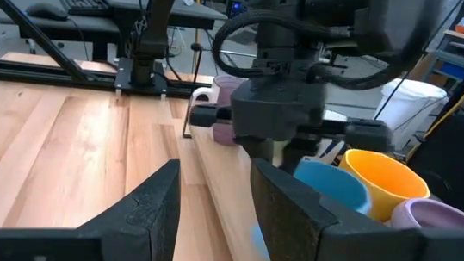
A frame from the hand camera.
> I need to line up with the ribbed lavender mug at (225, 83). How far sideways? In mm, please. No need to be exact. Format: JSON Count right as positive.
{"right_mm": 42}
